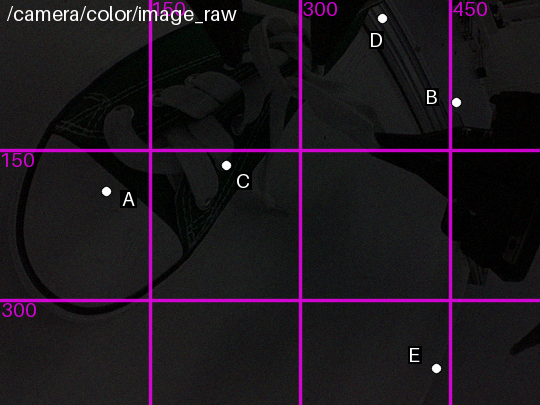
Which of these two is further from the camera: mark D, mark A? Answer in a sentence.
Of the two, mark D and mark A, the farther is mark D.
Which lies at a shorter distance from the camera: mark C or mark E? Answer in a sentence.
Of the two, mark C and mark E, the one nearest the camera is mark C.
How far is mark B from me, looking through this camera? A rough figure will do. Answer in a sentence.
The camera is separated from mark B by 43 centimeters.
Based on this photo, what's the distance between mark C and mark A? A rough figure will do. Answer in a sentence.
From mark C to mark A it is 5 centimeters.
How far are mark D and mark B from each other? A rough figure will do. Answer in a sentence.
Mark B lies at a distance from mark D of about 26 centimeters.
